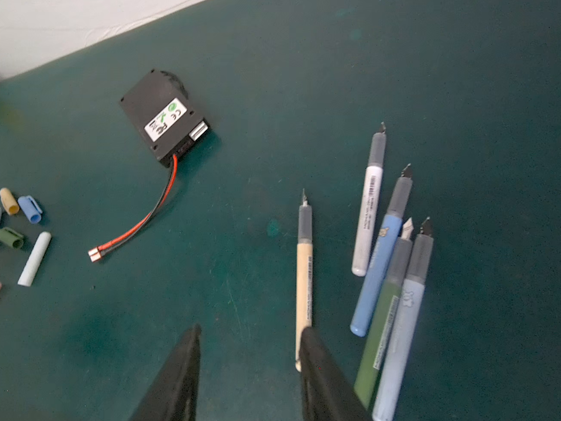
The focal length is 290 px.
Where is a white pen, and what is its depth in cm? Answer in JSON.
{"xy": [373, 179], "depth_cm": 22.5}
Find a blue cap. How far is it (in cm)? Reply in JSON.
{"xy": [26, 202], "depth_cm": 39.9}
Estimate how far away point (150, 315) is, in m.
0.26
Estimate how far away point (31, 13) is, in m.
0.56
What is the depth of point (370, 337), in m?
0.18
